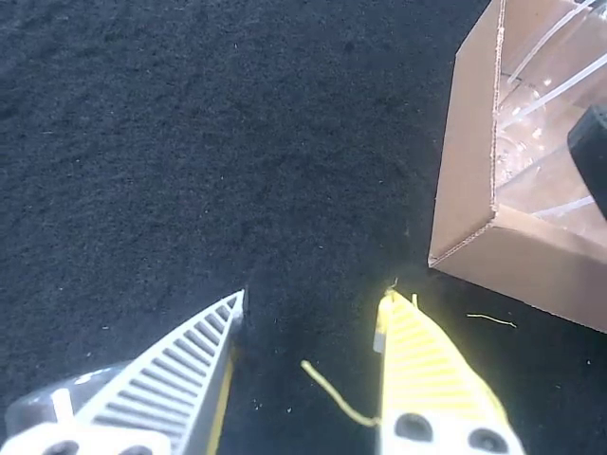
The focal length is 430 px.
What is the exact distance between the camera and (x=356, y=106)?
22.2cm

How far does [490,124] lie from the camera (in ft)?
0.573

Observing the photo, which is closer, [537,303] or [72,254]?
[72,254]

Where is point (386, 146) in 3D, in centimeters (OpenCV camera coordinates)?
(4.7, -3.8, 21.6)

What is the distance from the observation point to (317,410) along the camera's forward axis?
159mm

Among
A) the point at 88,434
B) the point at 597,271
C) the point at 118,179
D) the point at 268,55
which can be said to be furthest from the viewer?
the point at 268,55

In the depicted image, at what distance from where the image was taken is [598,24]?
221mm

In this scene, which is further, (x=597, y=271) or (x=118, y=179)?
(x=118, y=179)

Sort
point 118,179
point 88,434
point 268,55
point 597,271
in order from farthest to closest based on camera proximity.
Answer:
1. point 268,55
2. point 118,179
3. point 597,271
4. point 88,434

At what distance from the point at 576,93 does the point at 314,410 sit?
9.32 inches

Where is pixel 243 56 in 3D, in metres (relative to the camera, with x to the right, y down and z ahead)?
(-0.025, -0.084, 0.219)

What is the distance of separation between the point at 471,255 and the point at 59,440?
15.2 cm

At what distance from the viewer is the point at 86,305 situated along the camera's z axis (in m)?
0.157

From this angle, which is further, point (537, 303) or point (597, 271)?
point (537, 303)

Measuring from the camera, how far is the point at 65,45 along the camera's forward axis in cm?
19.9

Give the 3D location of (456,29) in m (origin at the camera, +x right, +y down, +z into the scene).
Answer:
(0.099, -0.116, 0.263)

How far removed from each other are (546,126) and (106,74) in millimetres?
235

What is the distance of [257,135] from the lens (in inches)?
7.97

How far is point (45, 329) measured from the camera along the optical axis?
0.151m

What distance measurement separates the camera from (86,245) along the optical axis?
16.6 centimetres

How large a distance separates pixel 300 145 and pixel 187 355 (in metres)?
0.131

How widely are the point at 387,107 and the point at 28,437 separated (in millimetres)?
205

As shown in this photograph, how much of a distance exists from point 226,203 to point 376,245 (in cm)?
6.9
